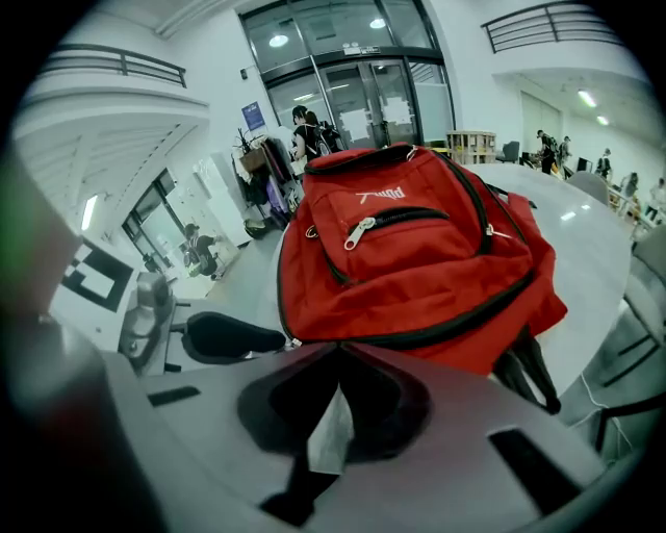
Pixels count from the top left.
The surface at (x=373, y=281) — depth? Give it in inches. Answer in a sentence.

The surface at (x=373, y=281) is at a depth of 5.5 in.

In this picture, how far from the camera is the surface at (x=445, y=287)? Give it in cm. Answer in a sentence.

In this image, the depth of the surface at (x=445, y=287) is roughly 13.1 cm.

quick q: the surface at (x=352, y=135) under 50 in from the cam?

no

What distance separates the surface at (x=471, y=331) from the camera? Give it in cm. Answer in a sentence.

The surface at (x=471, y=331) has a depth from the camera of 10.3 cm.

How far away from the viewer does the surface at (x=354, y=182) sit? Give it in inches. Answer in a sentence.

The surface at (x=354, y=182) lies at roughly 9.7 in from the camera.

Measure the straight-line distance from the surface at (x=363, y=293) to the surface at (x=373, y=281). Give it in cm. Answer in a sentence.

distance from the surface at (x=363, y=293) to the surface at (x=373, y=281) is roughly 1.4 cm

